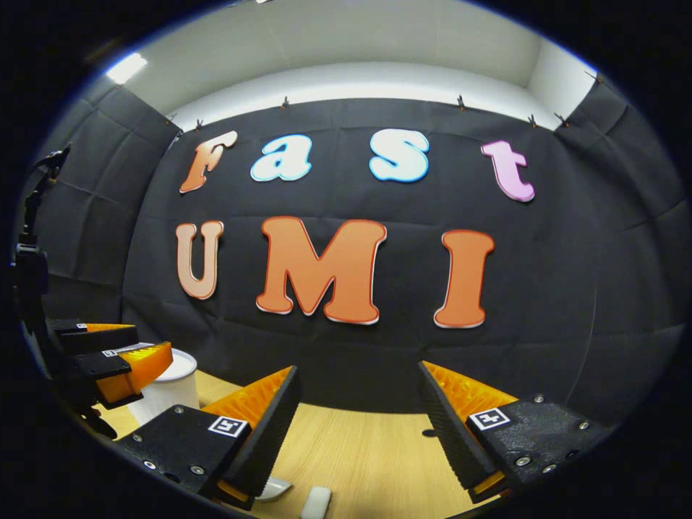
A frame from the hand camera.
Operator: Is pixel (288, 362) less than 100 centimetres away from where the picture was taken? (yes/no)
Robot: yes
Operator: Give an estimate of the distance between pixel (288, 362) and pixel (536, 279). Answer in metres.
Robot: around 0.709 metres
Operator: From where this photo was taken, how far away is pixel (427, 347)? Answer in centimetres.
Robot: around 48.7 centimetres
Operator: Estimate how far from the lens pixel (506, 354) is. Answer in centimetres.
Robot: around 44.9 centimetres
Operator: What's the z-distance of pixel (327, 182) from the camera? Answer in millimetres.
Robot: around 560 millimetres
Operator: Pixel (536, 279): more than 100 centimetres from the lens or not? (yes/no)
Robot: no
